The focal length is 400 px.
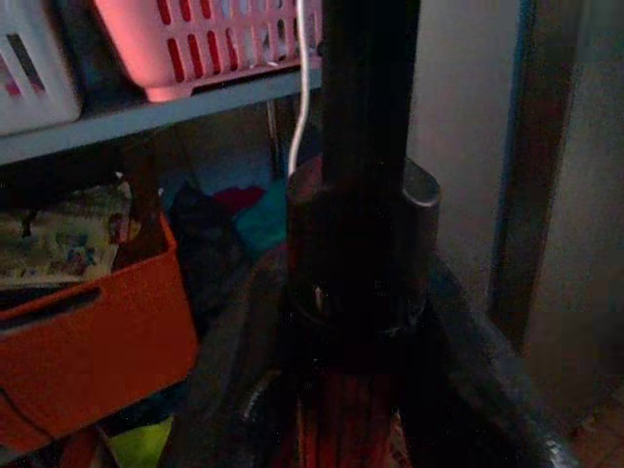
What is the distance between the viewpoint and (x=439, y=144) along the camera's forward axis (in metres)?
0.509

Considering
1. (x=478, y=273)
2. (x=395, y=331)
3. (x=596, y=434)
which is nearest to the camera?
(x=395, y=331)

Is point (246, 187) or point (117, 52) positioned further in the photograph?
point (246, 187)

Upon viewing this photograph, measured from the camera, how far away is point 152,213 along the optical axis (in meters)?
0.536

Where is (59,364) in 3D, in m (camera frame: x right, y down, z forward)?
(-0.279, 0.145, 0.433)

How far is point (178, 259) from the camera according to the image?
1.659 feet

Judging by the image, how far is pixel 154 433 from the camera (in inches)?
23.26

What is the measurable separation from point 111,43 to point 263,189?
507 millimetres

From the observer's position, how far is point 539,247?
0.448 metres

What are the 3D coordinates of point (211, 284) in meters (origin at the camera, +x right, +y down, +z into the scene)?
(-0.138, 0.070, 0.526)

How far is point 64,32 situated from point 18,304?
0.292 m

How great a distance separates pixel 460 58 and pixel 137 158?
46.4 centimetres

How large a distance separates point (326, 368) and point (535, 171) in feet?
1.394

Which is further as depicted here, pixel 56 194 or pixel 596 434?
pixel 596 434

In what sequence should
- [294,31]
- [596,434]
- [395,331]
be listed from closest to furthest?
[395,331] → [294,31] → [596,434]

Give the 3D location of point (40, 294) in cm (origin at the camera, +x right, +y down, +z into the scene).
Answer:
(-30.1, 7.0, 43.5)

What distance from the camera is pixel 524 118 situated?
0.403m

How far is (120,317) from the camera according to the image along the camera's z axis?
44.5 cm

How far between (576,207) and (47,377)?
0.625 metres

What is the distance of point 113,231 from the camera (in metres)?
0.529

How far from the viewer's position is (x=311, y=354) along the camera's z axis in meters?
0.067

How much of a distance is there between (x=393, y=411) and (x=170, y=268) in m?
0.413

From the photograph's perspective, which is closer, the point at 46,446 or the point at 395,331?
the point at 395,331
